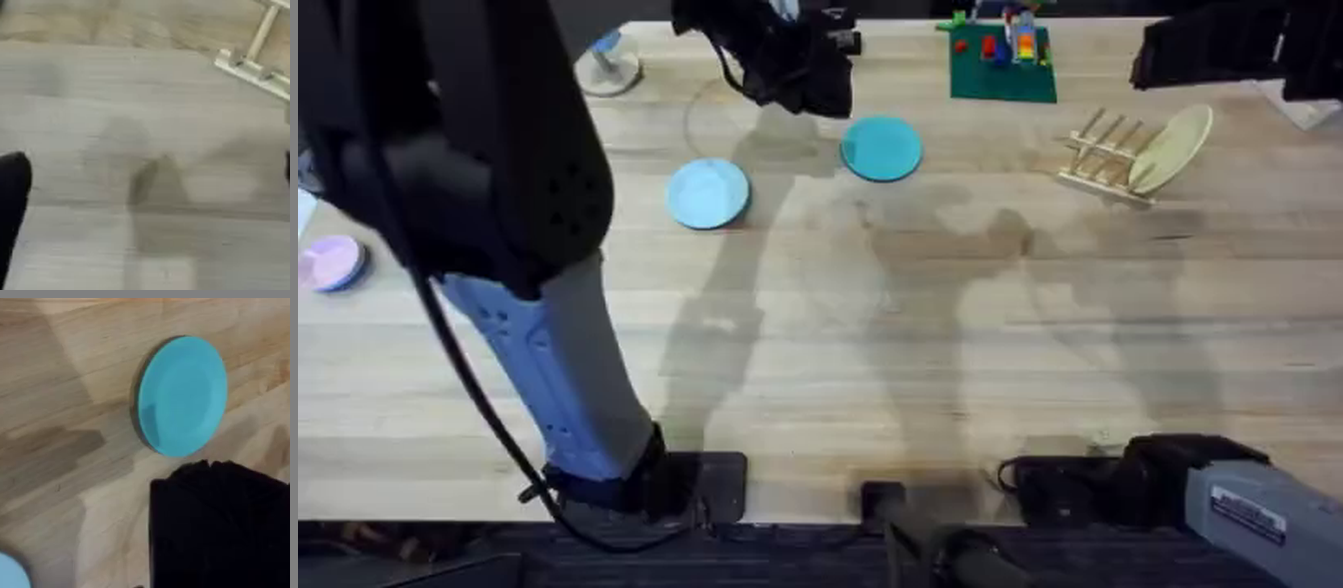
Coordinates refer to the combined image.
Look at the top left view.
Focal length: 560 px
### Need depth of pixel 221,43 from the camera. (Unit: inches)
18.4

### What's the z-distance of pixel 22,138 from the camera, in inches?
18.6

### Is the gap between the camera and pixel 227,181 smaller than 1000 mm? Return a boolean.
True

